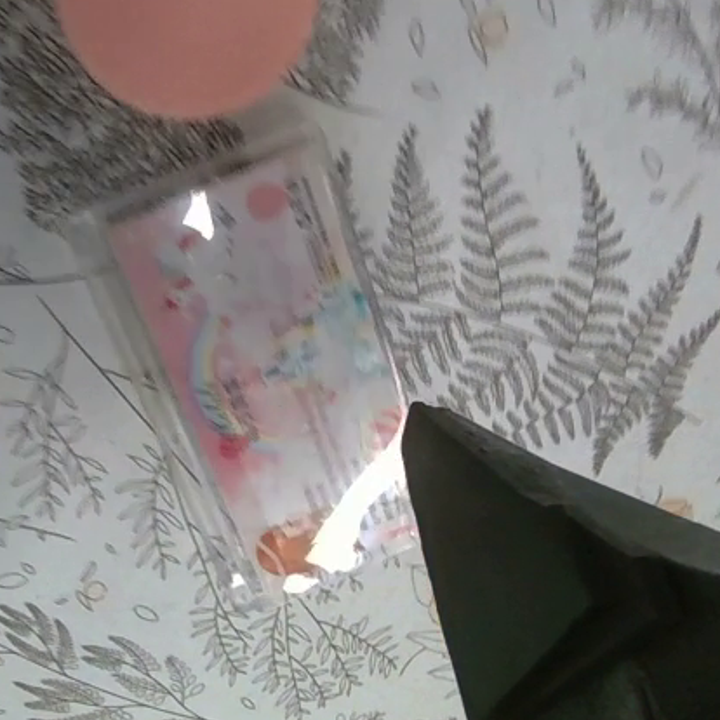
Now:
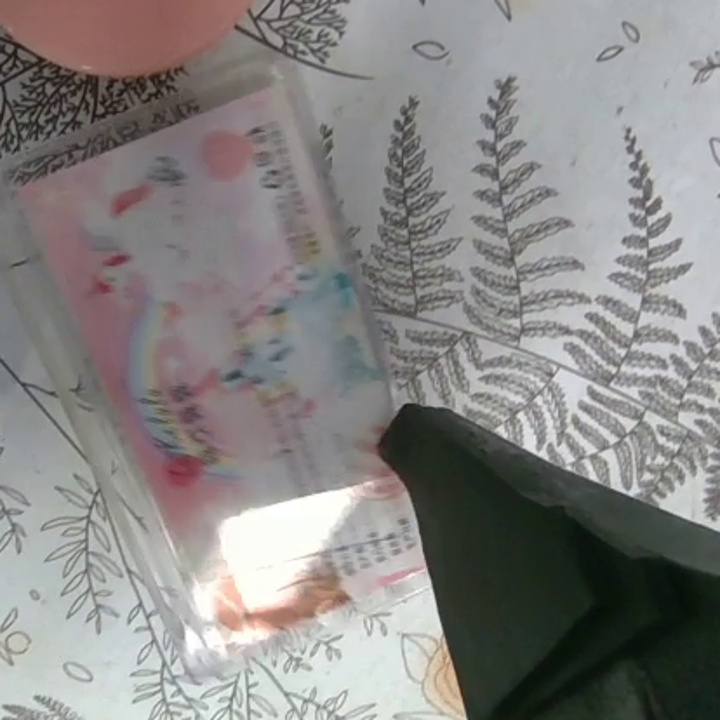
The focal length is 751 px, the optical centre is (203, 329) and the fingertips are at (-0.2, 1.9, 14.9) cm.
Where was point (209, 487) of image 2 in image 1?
[253, 459]
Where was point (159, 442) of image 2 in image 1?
[213, 424]
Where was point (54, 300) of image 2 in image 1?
[133, 312]
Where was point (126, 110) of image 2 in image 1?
[190, 156]
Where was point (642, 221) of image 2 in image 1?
[592, 219]
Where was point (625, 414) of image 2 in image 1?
[584, 374]
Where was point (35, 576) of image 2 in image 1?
[110, 532]
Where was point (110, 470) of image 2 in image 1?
[173, 441]
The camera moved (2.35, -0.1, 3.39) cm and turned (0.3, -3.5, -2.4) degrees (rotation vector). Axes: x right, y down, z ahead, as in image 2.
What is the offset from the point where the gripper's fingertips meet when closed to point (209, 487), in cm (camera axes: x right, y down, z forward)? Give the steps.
Match in image 1: (253, 459)
Lens distortion: small
Corrected for the turn = (253, 459) rotated by (-0.3, 3.5, 2.4) degrees = (294, 467)
Shift in x = 294 - 209 = 85 px
Pixels from centre = 294 - 203 = 91 px
Depth = (focal length * move right - pixels from centre * move ahead) / shift = (751 * 2.35 - 91 * 3.39) / 85 = (1764.85 - 308.49) / 85 = 1456.36 / 85 = 17.1 cm
Right of the camera = (x - centre x) * depth / focal length = (209 - 203) * 17.1 / 751 = 0.1 cm
Down from the camera = (y - centre y) * depth / focal length = (487 - 329) * 17.1 / 751 = 3.6 cm
Offset = (right, down, depth) - fingertips = (0.1, 3.6, 17.1) - (-0.2, 1.9, 14.9) = (0.3, 1.7, 2.2) cm
Would the fingertips close on that exact spot? no
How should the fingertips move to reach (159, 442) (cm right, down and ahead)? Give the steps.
Match in image 1: (213, 424)
Lens distortion: small
Corrected for the turn = (213, 424) rotated by (-0.3, 3.5, 2.4) degrees = (255, 430)
Shift in x = 255 - 159 = 96 px
Pixels from centre = 255 - 203 = 52 px
Depth = (focal length * move right - pixels from centre * move ahead) / shift = (751 * 2.35 - 52 * 3.39) / 96 = (1764.85 - 176.28) / 96 = 1588.57 / 96 = 16.5 cm
Right of the camera = (x - centre x) * depth / focal length = (159 - 203) * 16.5 / 751 = -1.0 cm
Down from the camera = (y - centre y) * depth / focal length = (442 - 329) * 16.5 / 751 = 2.5 cm
Offset = (right, down, depth) - fingertips = (-1.0, 2.5, 16.5) - (-0.2, 1.9, 14.9) = (-0.8, 0.6, 1.6) cm
Would the fingertips close on that exact spot? maybe
